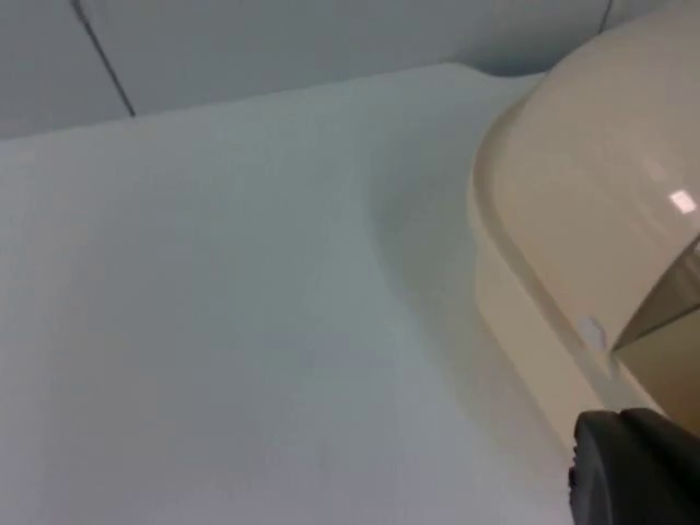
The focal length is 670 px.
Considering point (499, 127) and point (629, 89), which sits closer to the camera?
point (629, 89)

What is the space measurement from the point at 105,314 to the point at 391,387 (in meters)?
0.211

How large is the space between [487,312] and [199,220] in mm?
228

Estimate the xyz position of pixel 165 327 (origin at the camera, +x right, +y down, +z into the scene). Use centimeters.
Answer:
(-13.3, 3.8, 47.6)

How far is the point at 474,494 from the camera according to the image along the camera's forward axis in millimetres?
414

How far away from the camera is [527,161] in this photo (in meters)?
0.319

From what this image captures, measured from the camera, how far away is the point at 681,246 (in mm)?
240

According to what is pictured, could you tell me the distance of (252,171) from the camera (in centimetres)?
53.2

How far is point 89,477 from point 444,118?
14.58 inches

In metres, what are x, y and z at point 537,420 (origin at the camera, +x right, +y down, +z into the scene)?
(0.118, 0.094, 0.433)

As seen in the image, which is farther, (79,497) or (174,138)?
(174,138)

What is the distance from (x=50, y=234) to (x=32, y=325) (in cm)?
7.5

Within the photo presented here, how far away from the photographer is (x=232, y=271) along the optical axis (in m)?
0.493

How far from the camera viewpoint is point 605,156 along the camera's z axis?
272mm

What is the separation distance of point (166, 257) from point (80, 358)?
0.093 meters

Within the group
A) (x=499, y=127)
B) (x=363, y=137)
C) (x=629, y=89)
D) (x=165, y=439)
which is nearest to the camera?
(x=629, y=89)

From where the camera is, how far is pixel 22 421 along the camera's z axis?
1.480 ft

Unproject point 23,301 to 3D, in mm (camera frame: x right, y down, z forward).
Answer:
(-240, 19, 492)

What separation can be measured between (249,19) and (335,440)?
0.308m

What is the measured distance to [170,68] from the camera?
1.716ft

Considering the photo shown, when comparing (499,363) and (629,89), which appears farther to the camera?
(499,363)

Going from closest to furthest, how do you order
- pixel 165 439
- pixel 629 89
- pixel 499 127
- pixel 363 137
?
pixel 629 89 → pixel 499 127 → pixel 165 439 → pixel 363 137

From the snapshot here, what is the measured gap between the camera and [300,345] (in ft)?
1.523
